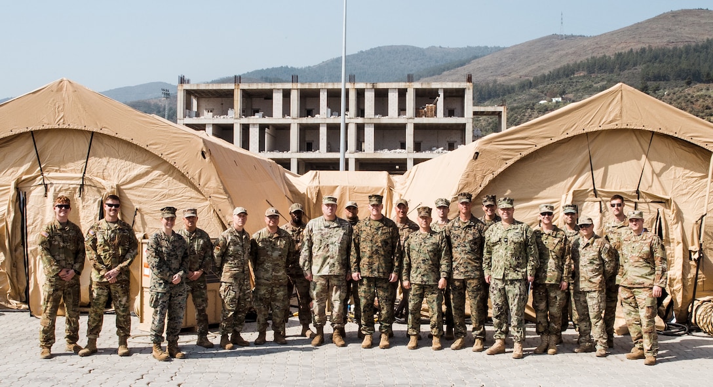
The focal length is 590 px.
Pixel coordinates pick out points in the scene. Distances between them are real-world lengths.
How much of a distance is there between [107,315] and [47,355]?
8.11 ft

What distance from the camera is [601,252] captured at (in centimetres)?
655

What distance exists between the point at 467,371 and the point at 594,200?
12.8 feet

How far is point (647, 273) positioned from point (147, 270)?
5.79 m

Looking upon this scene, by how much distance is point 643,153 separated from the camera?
8.48 metres

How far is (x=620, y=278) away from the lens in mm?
6500

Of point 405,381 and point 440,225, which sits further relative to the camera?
point 440,225

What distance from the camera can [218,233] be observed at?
8539 mm

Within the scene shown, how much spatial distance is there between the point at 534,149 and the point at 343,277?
3479mm

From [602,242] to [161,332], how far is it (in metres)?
4.93

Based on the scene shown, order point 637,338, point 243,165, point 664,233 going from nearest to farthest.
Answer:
point 637,338, point 664,233, point 243,165

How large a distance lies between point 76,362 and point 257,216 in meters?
4.09

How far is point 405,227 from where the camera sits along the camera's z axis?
7.52 meters

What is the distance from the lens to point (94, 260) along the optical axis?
6.18 meters

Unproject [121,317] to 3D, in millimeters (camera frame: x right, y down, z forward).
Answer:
(-2488, 1318, 6199)

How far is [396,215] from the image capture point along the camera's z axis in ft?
25.3

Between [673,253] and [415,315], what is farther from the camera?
[673,253]

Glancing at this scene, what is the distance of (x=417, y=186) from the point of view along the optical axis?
10.9 m

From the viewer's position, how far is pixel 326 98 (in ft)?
142

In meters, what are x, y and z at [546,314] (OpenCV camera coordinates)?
(2.14, 1.37, 6.59)

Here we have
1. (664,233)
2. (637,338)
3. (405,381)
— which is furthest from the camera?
(664,233)

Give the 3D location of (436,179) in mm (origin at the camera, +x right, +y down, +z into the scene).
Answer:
(1349, -242, 9836)

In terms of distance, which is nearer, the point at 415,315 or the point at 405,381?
the point at 405,381
